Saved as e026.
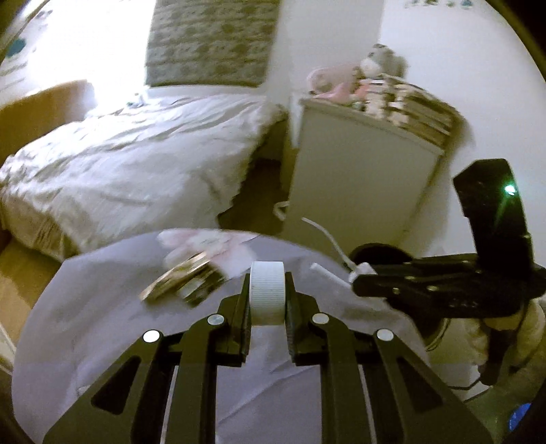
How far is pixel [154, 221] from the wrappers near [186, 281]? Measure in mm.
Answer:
The actual distance between pixel [154, 221] and the wrappers near [186, 281] is close to 239 mm.
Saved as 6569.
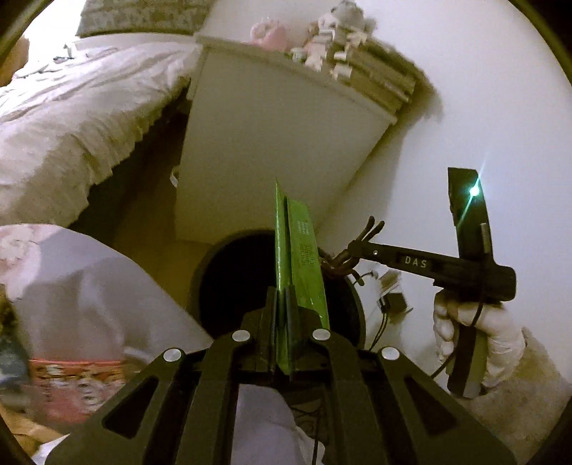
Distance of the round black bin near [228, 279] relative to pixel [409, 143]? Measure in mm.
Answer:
The direct distance between pixel [409, 143] and the round black bin near [228, 279] works out to 601 mm.
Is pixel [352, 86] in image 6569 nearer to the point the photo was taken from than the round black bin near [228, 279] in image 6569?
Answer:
No.
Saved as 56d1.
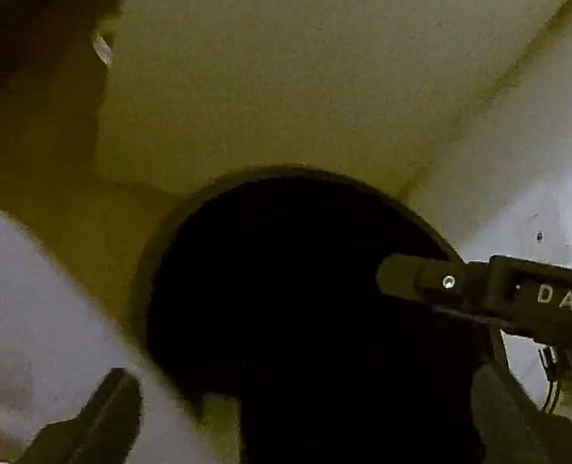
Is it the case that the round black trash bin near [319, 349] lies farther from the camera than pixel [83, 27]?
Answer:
No.
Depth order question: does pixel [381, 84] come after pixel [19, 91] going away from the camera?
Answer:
No.
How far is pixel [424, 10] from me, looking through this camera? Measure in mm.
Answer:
From the viewpoint of this photo, pixel [424, 10] is 596 mm away.
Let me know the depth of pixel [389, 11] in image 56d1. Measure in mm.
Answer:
Pixel [389, 11] in image 56d1 lies at roughly 600 mm from the camera.
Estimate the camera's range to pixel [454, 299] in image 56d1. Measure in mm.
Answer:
The depth of pixel [454, 299] in image 56d1 is 179 mm.
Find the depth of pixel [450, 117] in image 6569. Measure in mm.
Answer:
The camera is separated from pixel [450, 117] in image 6569 by 384 mm.
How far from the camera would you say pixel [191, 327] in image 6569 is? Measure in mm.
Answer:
Looking through the camera, pixel [191, 327] in image 6569 is about 164 mm away.
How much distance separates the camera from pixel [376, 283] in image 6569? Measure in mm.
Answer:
Along the camera's viewing axis, pixel [376, 283] in image 6569 is 526 mm out.
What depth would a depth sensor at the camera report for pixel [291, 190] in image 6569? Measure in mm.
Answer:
The image puts pixel [291, 190] in image 6569 at a depth of 729 mm.
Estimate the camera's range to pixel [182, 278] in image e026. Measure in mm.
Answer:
Pixel [182, 278] in image e026 lies at roughly 241 mm from the camera.
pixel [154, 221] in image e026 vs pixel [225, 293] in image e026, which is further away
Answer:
Between pixel [225, 293] in image e026 and pixel [154, 221] in image e026, the one that lies farther from the camera is pixel [154, 221] in image e026.
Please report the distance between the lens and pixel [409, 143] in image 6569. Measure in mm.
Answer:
The distance from the camera to pixel [409, 143] in image 6569 is 520 mm.
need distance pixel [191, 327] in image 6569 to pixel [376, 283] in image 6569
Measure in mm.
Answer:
The distance of pixel [191, 327] in image 6569 from pixel [376, 283] in image 6569 is about 487 mm.
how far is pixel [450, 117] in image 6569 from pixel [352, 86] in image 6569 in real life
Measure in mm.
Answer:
Measured in 3D, the distance from pixel [352, 86] in image 6569 to pixel [450, 117] in image 6569 is 282 mm.
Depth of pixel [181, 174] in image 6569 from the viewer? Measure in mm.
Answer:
The range from the camera to pixel [181, 174] in image 6569 is 612 mm.
